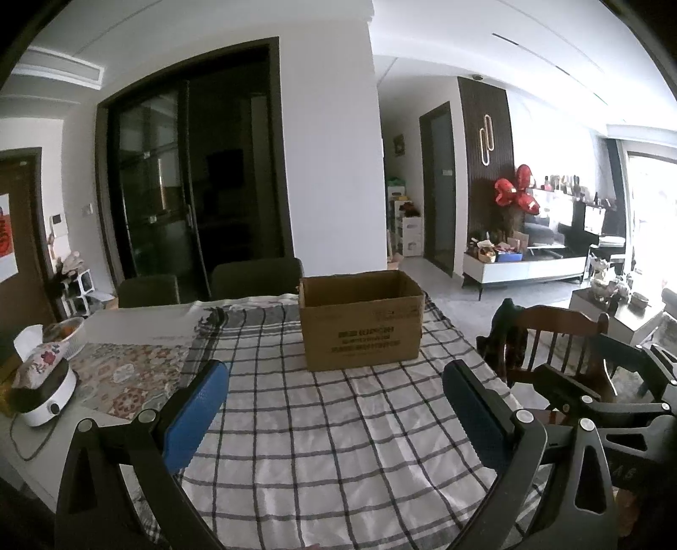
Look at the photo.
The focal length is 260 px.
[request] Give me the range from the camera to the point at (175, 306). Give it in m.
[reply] 0.85
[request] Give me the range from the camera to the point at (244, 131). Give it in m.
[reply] 1.44
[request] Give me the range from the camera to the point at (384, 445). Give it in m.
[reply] 0.32
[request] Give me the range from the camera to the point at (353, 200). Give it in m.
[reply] 1.51
